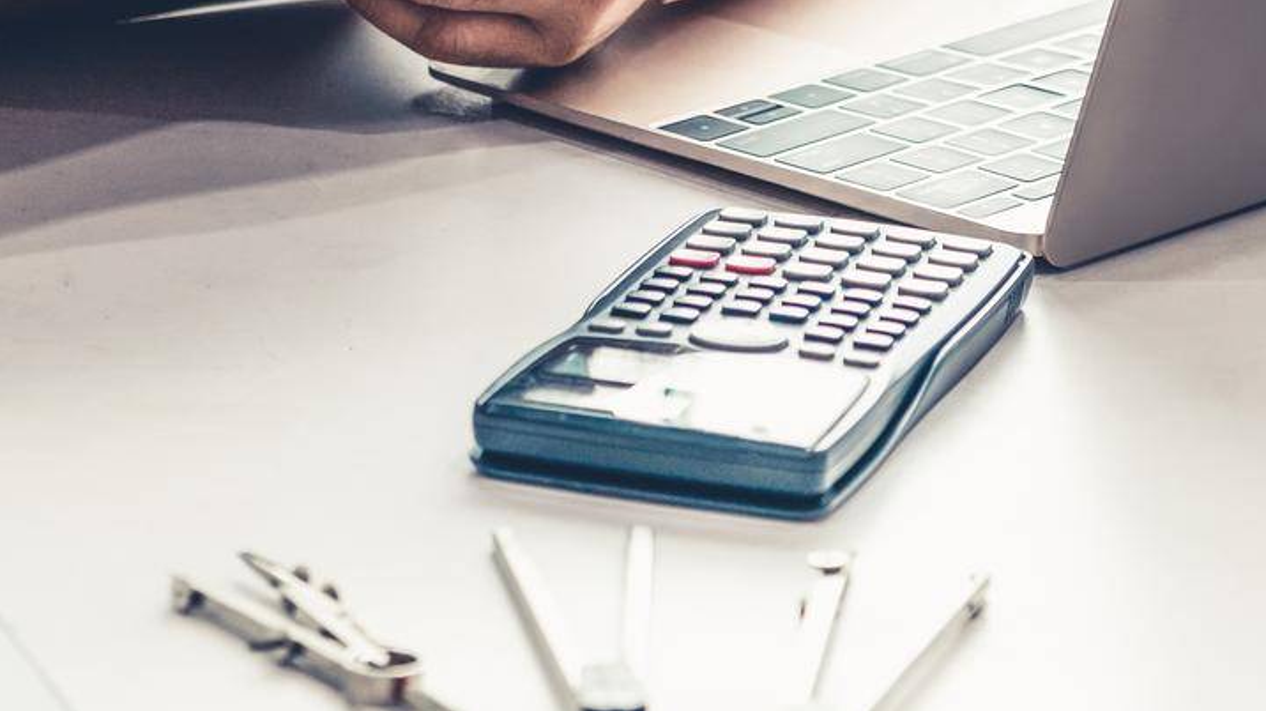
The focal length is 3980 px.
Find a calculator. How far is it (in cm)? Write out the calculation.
Location: (752, 363)
Edges: (474, 448), (1029, 278)
Size in the image = sqrt((1029 - 474)**2 + (448 - 278)**2) = 580 px
Physical size ~ 11.8 cm
Distance = focal length * physical size / size in the image = 3980 * 11.8 / 580 = 81.0 cm
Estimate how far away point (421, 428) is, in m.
0.806
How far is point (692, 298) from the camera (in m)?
0.832
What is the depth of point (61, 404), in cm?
81.6
